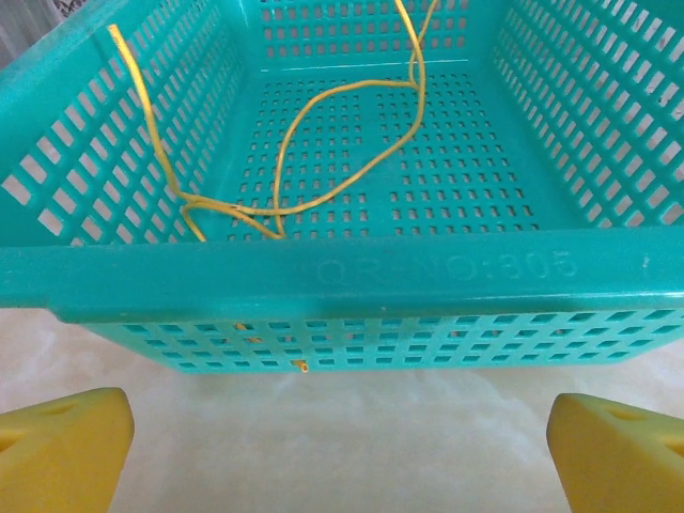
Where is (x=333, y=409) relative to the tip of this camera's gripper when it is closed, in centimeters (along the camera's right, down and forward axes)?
(-0.1, 2.4, 7.0)

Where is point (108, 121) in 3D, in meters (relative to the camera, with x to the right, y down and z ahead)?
(-0.093, -0.057, 0.171)

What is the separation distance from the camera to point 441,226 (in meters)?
0.222

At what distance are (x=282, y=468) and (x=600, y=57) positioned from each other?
23.9 cm

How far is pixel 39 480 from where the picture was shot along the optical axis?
0.222 feet

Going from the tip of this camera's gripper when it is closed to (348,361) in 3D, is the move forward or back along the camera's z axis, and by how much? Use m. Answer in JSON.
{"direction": "forward", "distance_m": 0.061}

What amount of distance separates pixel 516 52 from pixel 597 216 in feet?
0.501

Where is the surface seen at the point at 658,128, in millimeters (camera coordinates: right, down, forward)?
(132, -54, 170)

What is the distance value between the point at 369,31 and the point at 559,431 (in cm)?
33.8

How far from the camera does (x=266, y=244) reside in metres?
0.078

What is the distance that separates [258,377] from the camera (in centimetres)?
17.5

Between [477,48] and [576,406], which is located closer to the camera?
[576,406]

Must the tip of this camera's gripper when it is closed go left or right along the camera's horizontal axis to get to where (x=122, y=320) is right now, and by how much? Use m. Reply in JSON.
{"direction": "left", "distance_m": 0.040}

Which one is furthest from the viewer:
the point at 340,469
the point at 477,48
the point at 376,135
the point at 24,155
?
the point at 477,48

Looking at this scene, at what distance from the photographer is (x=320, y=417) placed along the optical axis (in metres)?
0.162

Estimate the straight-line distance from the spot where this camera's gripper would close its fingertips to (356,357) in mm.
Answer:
56

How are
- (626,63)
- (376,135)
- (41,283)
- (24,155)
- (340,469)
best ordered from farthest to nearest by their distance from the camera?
(376,135)
(626,63)
(340,469)
(24,155)
(41,283)

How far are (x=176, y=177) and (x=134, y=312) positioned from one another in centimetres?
15.5

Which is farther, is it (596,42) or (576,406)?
(596,42)

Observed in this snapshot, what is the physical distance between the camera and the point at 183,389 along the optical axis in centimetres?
17.3

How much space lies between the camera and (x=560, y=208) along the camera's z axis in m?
0.221

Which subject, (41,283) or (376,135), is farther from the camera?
(376,135)

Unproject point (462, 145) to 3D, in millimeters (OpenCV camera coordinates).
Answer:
(81, -73, 268)

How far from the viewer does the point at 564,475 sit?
0.089 metres

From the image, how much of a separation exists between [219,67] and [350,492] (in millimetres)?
273

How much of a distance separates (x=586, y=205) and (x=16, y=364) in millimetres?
277

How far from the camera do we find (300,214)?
0.771ft
